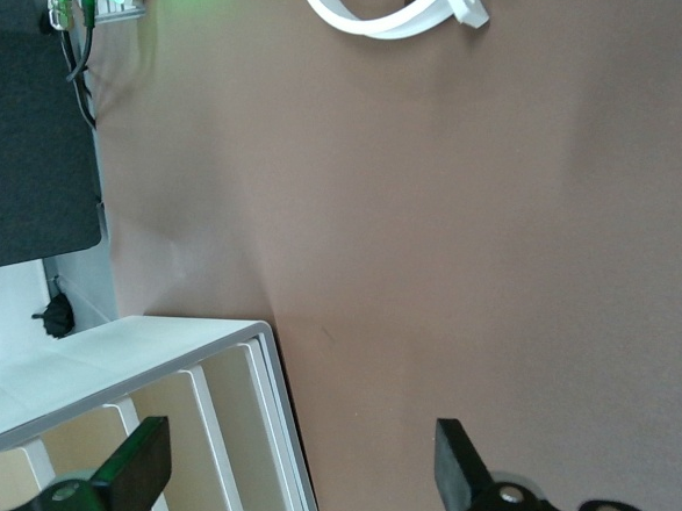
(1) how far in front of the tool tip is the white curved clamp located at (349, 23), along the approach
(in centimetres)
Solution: 13.5
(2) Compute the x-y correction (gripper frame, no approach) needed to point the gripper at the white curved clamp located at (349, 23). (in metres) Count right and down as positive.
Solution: (0.021, -0.208)
